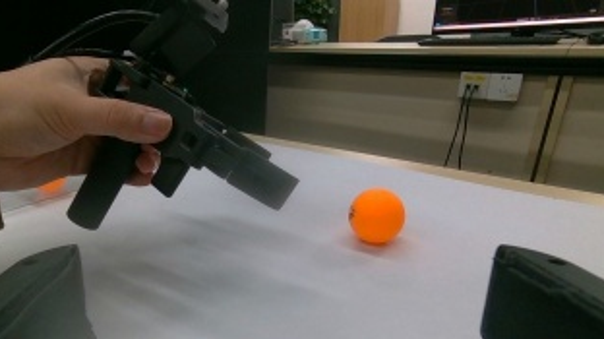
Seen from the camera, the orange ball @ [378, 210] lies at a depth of 291 millimeters.
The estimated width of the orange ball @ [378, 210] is 38 millimeters.
